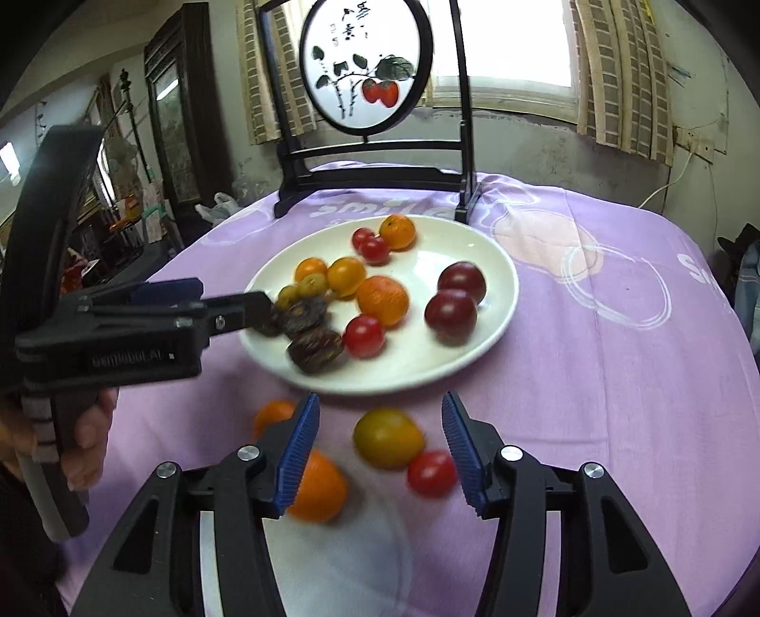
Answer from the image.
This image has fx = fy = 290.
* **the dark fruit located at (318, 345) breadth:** 0.036m
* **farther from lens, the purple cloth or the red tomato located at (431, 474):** the purple cloth
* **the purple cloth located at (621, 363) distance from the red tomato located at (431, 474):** 0.184m
